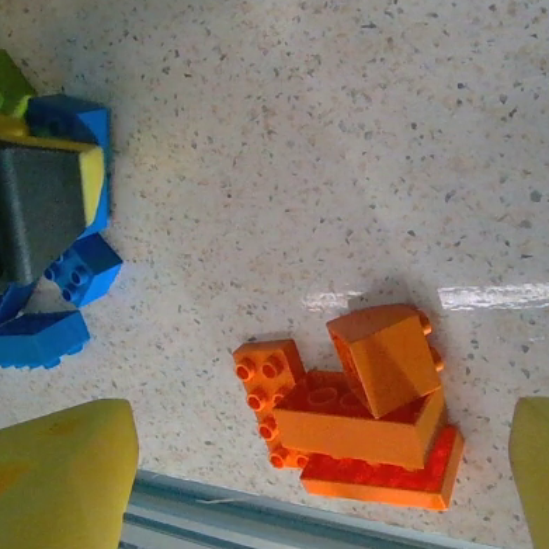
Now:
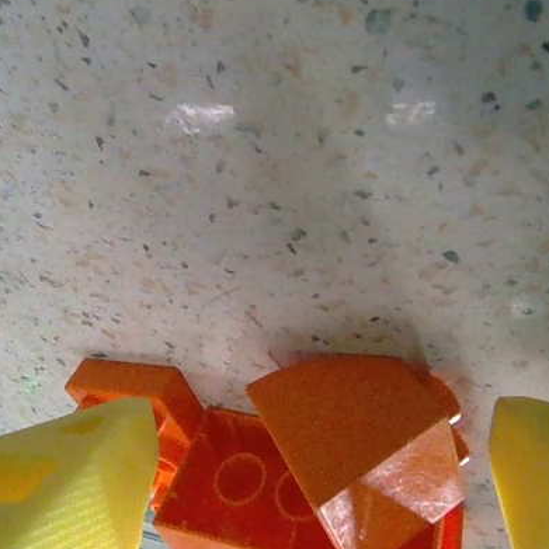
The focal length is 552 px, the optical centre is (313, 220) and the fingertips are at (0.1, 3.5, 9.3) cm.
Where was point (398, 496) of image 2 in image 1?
[397, 362]
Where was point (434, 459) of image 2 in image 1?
[415, 344]
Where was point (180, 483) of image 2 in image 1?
[289, 396]
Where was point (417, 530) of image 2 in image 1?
[412, 396]
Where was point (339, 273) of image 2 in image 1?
[367, 252]
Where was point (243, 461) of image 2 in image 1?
[325, 390]
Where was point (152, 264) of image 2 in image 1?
[286, 263]
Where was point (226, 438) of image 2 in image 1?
[316, 383]
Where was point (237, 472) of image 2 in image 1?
[321, 394]
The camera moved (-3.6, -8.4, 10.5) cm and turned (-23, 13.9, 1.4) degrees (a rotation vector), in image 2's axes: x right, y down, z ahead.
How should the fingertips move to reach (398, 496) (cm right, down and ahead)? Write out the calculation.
Same point in image 1: (397, 362)
Lens distortion: small
With the camera's turn undone = (397, 362) rotated by (23, -13.9, -1.4) degrees = (261, 135)
Disparity in y = 135 - 496 = -361 px
Pixels from centre = 135 - 220 = -85 px
Depth = (focal length * move down - pixels from centre * move ahead) / disparity = (552 * (-8.4) - (-85) * 10.5) / (-361) = (-4636.8 - (-892.5)) / (-361) = -3744.3 / (-361) = 10.4 cm
Right of the camera = (x - centre x) * depth / focal length = (398 - 313) * 10.4 / 552 = 1.6 cm
Down from the camera = (y - centre y) * depth / focal length = (496 - 220) * 10.4 / 552 = 5.2 cm
From the fingertips = (right, down, depth) - fingertips = (1.6, 5.2, 10.4) - (0.1, 3.5, 9.3) = (1.5, 1.7, 1.1) cm
Between the fingers? no
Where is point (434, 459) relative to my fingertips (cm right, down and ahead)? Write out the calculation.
Same point in image 1: (415, 344)
Lens distortion: small
With the camera's turn undone = (415, 344) rotated by (23, -13.9, -1.4) degrees = (278, 117)
Disparity in y = 117 - 459 = -342 px
Pixels from centre = 117 - 220 = -103 px
Depth = (focal length * move down - pixels from centre * move ahead) / disparity = (552 * (-8.4) - (-103) * 10.5) / (-342) = (-4636.8 - (-1081.5)) / (-342) = -3555.3 / (-342) = 10.4 cm
Right of the camera = (x - centre x) * depth / focal length = (434 - 313) * 10.4 / 552 = 2.3 cm
Down from the camera = (y - centre y) * depth / focal length = (459 - 220) * 10.4 / 552 = 4.5 cm
From the fingertips = (right, down, depth) - fingertips = (2.3, 4.5, 10.4) - (0.1, 3.5, 9.3) = (2.2, 1.0, 1.1) cm
Between the fingers? maybe
